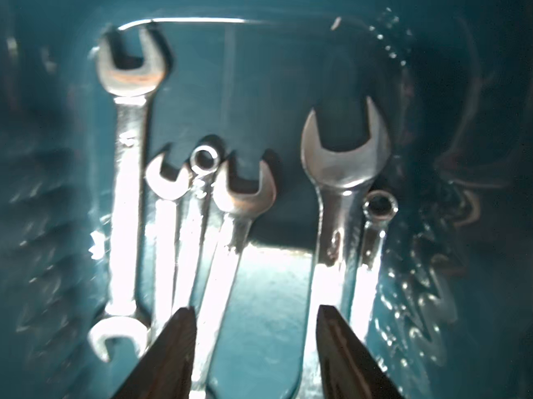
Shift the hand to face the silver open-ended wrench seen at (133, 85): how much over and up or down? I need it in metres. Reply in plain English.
Slide 0.051 m to the left and 0.065 m up.
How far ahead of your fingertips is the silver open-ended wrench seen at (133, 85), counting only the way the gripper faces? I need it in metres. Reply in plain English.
Looks like 0.054 m.
